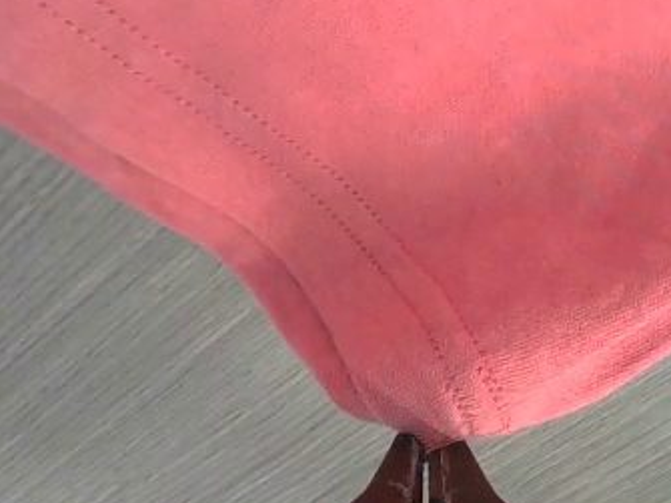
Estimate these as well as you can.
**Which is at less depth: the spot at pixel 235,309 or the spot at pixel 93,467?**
the spot at pixel 235,309

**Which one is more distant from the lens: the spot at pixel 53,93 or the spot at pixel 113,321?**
the spot at pixel 113,321

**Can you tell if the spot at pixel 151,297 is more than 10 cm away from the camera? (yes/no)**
yes

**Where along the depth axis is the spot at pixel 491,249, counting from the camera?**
17 cm

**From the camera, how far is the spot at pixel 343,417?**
22 cm

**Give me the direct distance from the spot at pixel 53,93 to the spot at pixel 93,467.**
11 cm

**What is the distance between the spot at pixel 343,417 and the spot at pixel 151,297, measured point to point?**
6 cm

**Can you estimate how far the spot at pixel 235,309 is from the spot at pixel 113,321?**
3 cm

